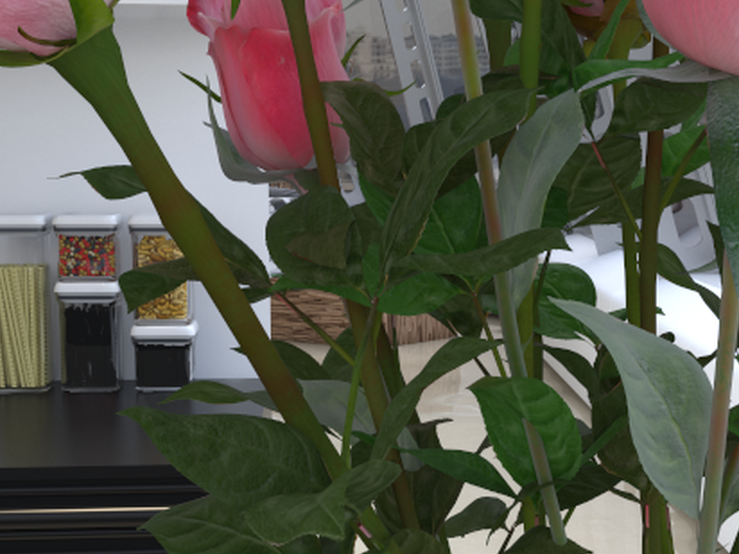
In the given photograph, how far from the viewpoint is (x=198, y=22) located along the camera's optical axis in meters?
0.57

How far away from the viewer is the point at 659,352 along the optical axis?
14.3 inches

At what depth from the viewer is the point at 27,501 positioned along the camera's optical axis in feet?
7.37

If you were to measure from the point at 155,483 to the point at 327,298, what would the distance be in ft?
26.0

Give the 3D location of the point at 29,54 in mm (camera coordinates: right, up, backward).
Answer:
(-68, 44, -330)

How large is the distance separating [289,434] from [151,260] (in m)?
2.53

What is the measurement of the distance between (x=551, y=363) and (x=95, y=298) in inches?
241

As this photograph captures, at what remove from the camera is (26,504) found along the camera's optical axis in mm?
2247

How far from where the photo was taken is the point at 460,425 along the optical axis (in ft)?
23.9

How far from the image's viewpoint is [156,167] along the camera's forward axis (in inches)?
13.3

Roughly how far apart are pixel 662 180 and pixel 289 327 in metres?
9.96

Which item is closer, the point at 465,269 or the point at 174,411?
the point at 465,269

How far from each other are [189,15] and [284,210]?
176mm

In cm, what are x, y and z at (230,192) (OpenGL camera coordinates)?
(-26, 16, -302)

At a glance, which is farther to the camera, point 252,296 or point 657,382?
point 252,296

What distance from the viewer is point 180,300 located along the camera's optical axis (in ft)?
9.42

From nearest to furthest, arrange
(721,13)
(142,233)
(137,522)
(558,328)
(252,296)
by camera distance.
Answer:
(721,13), (252,296), (558,328), (137,522), (142,233)

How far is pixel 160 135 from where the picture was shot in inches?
118

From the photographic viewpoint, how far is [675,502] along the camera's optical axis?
1.18 ft

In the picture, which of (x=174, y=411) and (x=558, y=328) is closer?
(x=558, y=328)

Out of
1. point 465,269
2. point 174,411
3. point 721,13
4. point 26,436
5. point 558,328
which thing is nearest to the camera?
point 721,13

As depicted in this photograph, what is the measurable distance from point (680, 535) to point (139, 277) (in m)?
4.95

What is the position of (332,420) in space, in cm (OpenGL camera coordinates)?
(-1, -4, -50)
